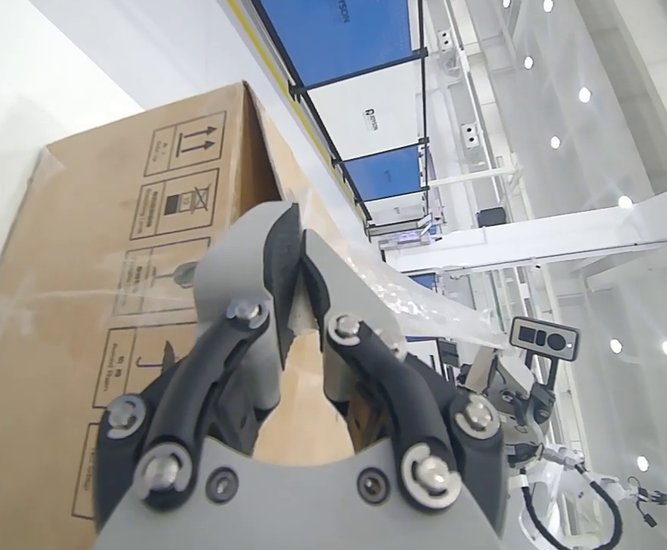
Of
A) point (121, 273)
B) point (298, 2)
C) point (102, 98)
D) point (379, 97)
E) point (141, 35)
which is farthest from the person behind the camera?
point (379, 97)

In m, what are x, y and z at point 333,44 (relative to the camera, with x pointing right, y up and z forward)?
(0.008, 1.717, 2.503)

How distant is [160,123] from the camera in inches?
7.43

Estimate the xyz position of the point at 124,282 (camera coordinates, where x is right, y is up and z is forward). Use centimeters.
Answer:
(-9.4, -0.4, 15.5)

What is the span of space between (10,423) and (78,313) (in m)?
0.05

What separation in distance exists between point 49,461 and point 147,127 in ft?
0.55

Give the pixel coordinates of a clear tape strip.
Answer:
(410, 294)

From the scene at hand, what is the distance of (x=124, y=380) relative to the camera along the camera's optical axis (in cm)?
13.6

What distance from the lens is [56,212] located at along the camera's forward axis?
18.8 cm

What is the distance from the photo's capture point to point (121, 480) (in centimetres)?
6.7

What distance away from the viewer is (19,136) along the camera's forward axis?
0.671 ft

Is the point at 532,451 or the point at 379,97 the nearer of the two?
the point at 532,451

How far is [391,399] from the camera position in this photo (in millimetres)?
78

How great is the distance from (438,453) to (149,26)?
162.4cm

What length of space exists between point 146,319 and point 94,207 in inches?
3.31

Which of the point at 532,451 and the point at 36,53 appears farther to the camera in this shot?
the point at 532,451

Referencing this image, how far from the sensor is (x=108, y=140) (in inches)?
7.77

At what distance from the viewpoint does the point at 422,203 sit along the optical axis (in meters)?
6.01
